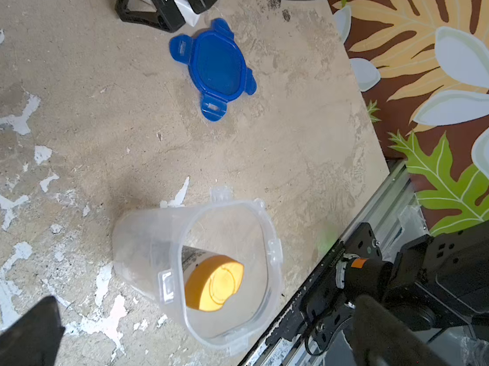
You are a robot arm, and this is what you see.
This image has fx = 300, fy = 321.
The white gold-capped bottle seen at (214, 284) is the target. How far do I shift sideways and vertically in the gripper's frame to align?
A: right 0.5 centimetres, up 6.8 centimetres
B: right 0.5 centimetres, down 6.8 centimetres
B
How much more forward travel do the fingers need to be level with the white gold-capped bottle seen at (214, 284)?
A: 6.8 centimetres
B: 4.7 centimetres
A
